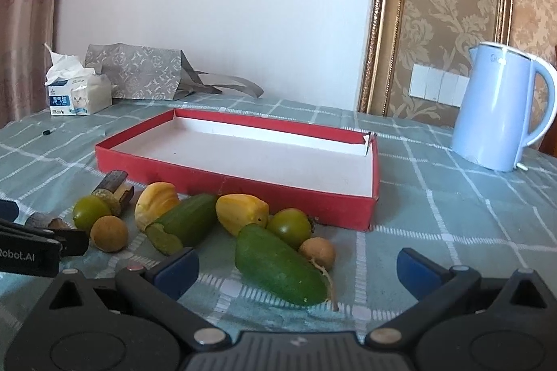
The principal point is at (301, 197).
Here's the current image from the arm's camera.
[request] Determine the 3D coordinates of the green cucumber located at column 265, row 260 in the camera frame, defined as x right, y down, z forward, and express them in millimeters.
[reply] (-20, 53, 182)
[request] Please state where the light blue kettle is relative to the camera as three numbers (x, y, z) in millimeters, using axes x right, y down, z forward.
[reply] (357, -75, 464)
